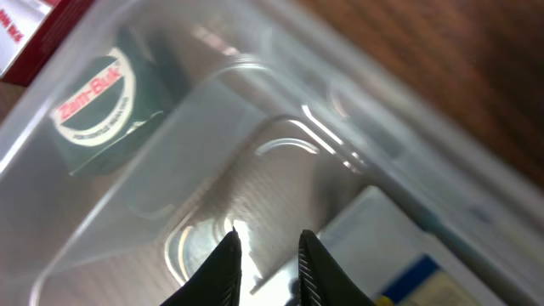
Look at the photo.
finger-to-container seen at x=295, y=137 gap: 6.3 centimeters
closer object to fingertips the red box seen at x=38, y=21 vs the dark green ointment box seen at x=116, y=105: the dark green ointment box
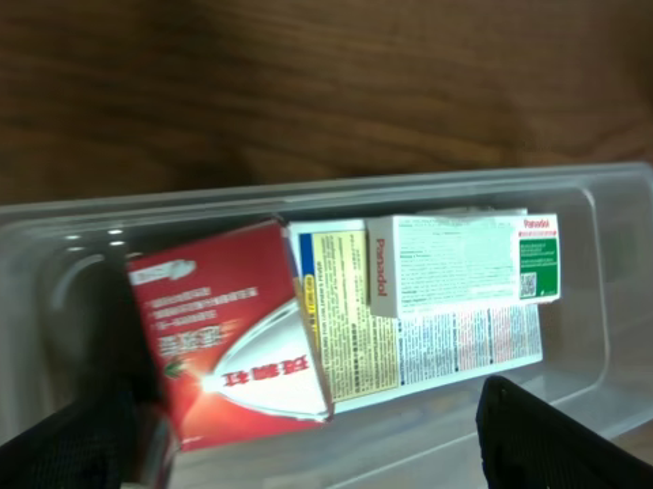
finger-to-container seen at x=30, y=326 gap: 16.2 centimeters
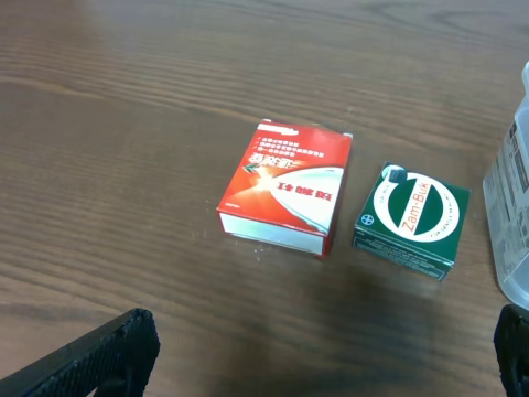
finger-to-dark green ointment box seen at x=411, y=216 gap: 14.6 centimeters
